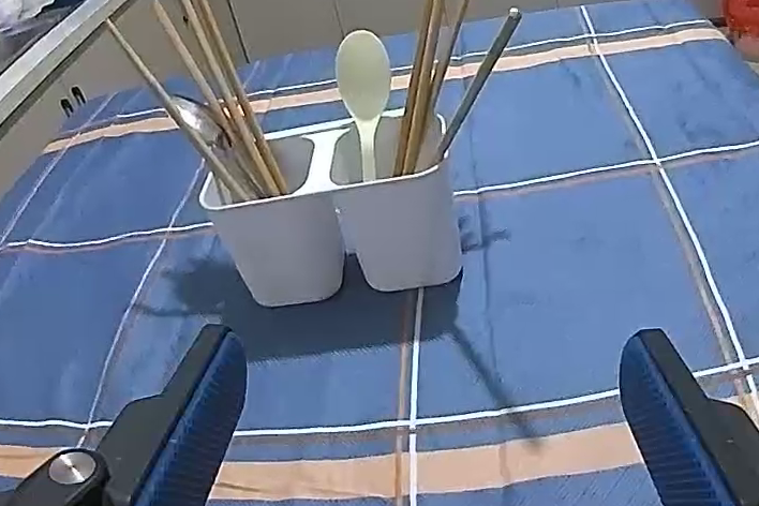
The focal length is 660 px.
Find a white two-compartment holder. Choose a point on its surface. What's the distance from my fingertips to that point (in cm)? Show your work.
Where the fingertips would meet: pixel (438, 344), depth ≈ 12.9 cm
White two-compartment holder: pixel (284, 246), depth ≈ 39.8 cm
Ahead = object depth - fingertip depth = 39.8 - 12.9 = 26.9 cm
Right of the fingertips ≈ -9.2 cm
Down from the fingertips ≈ 1.5 cm
Straight-line distance = √(ahead² + right² + down²) = √(26.9² + (-9.2)² + 1.5²) = 28.5 cm
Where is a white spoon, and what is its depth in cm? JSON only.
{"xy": [362, 62], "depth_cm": 41.5}
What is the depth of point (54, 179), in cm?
65.2
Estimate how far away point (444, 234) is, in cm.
40.1
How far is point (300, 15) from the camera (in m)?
2.366
